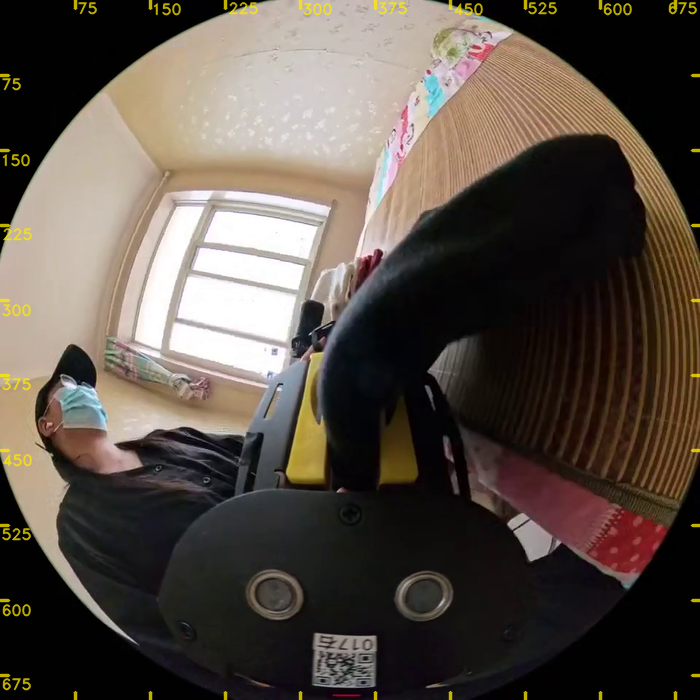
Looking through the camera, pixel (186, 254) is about one hundred forty-nine centimetres away.
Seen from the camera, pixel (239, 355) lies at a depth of one hundred sixty-nine centimetres.
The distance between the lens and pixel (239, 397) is one hundred fifty-four centimetres.
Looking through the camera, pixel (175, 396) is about one hundred forty-one centimetres away.
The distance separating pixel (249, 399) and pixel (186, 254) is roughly one hundred fifty-eight centimetres.
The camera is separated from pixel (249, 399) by one hundred fifty-six centimetres.
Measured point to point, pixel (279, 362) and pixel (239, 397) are forty-six centimetres apart.
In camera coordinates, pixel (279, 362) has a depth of one hundred seventy-five centimetres.
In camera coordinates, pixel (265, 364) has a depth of one hundred seventy-three centimetres.
